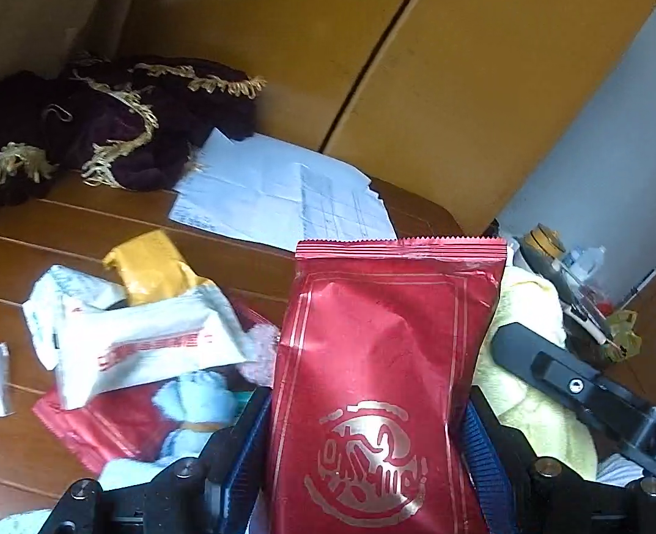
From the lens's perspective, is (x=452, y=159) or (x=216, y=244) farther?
(x=452, y=159)

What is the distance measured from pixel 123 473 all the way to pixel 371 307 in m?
0.135

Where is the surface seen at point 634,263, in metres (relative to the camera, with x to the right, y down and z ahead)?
(1.962, -0.068, 1.847)

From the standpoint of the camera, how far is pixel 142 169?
348mm

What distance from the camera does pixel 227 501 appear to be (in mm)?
68

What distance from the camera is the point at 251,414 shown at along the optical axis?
0.098m

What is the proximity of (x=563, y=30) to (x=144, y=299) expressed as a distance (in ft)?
2.472

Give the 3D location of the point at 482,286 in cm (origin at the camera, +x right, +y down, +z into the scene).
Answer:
(5.2, 0.6, 12.0)

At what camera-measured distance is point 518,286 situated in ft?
0.534

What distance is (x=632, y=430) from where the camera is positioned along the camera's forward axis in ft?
0.246

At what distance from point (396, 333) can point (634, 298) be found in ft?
9.641

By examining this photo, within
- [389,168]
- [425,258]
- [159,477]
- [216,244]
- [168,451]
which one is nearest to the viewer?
[159,477]

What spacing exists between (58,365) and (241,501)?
0.148 metres

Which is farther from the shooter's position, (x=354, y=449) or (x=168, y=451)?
(x=168, y=451)

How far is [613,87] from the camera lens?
1115mm

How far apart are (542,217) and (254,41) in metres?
1.485

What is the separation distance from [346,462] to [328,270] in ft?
0.217

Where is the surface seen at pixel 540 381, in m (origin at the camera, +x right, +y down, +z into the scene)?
(0.081, 0.043, 0.124)

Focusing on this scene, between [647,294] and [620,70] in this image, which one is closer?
[620,70]

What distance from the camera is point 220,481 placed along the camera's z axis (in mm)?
72

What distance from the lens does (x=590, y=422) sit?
0.327 ft

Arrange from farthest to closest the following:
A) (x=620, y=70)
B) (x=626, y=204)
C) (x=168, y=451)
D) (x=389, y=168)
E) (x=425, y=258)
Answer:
(x=626, y=204) → (x=620, y=70) → (x=389, y=168) → (x=168, y=451) → (x=425, y=258)

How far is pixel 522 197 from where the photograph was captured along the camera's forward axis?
55.91 inches
